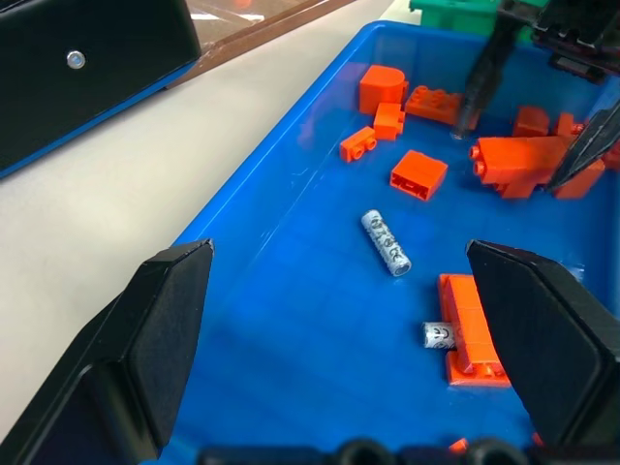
* **estimated depth of the spot at (443,320):** 0.205 m
* **the spot at (528,166) z-depth:** 0.234 m
* **farther from viewpoint the spot at (61,147) vs the spot at (315,315):** the spot at (61,147)
* **more distant of the spot at (552,320) / the spot at (373,413):** the spot at (373,413)
